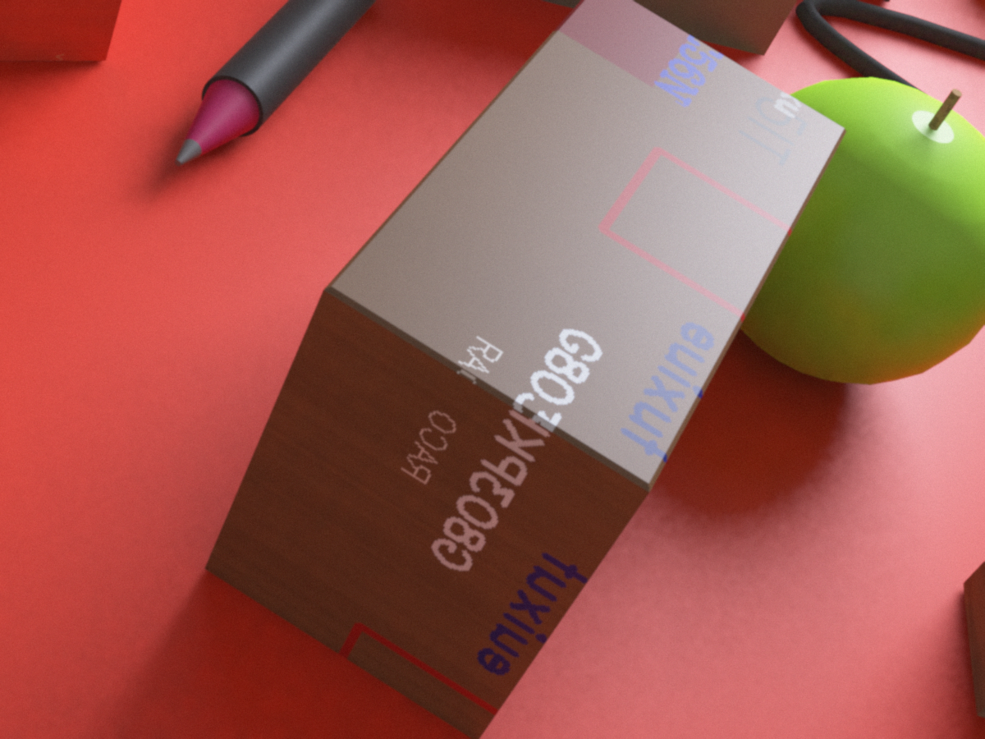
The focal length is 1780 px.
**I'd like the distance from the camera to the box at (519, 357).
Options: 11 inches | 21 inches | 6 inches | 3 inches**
11 inches

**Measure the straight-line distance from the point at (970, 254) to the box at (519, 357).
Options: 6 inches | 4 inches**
6 inches

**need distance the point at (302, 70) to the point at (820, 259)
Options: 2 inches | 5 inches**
5 inches

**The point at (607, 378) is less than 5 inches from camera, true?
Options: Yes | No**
No

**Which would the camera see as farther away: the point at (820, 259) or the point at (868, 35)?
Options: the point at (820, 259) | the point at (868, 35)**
the point at (868, 35)

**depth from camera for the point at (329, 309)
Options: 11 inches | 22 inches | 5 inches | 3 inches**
11 inches

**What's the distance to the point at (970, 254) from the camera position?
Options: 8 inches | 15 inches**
15 inches

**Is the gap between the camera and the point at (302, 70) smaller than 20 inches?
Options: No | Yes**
Yes

